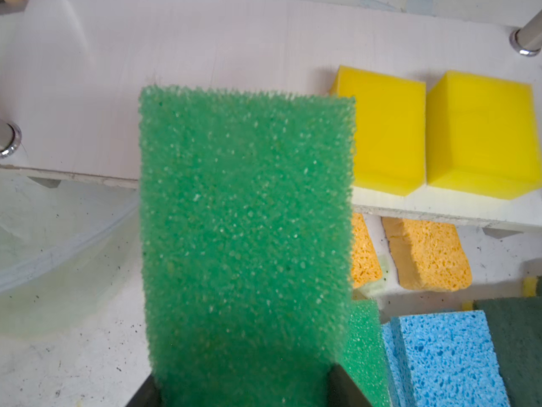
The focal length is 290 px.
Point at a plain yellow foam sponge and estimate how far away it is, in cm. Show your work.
Location: (483, 149)
Edges: (485, 77), (485, 195)
Apparent size = 195 - 77 = 118 px
Actual size ~ 8.9 cm
Depth = focal length * actual size / apparent size = 290 * 8.9 / 118 = 21.9 cm
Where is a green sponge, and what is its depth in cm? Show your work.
Location: (246, 159)
Edges: (143, 284), (350, 284)
Apparent size = 350 - 143 = 207 px
Actual size ~ 6.4 cm
Depth = focal length * actual size / apparent size = 290 * 6.4 / 207 = 9.0 cm
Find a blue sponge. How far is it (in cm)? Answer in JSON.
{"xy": [452, 406], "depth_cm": 22.2}
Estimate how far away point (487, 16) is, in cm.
38.2
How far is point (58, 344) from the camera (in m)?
0.25
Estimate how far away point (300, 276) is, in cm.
8.9
